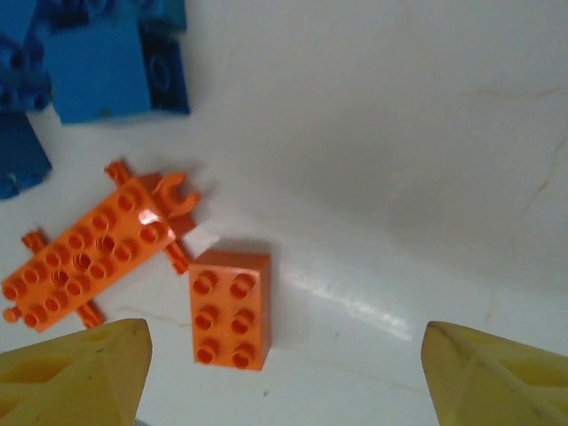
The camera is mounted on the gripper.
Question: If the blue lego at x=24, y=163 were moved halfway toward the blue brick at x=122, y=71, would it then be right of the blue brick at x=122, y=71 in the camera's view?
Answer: no

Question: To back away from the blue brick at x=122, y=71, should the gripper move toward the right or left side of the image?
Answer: right

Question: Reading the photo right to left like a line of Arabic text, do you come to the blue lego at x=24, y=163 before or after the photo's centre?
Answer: after

